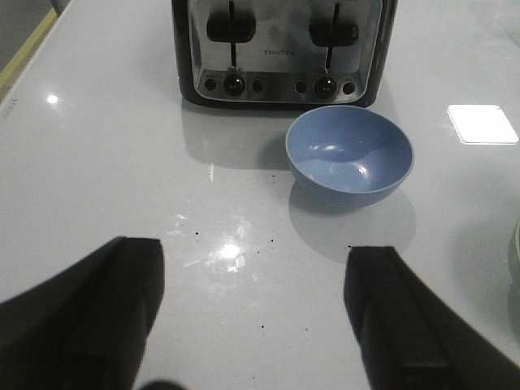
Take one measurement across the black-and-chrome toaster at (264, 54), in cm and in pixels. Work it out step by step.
Actual span ≈ 25.2 cm
Opposite edges: (176, 54), (385, 54)
Span in pixels = 385 − 176 = 209 px
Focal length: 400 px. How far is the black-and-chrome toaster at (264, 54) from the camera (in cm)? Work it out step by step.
Depth = focal length × actual span ÷ span in pixels = 400 × 25.2 ÷ 209 = 48.2 cm
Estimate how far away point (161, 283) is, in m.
0.11
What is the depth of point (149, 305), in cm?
9.9
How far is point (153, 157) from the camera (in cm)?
48.8
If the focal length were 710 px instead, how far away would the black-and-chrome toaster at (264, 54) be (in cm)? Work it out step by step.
Depth = focal length × actual span ÷ span in pixels = 710 × 25.2 ÷ 209 = 85.6 cm
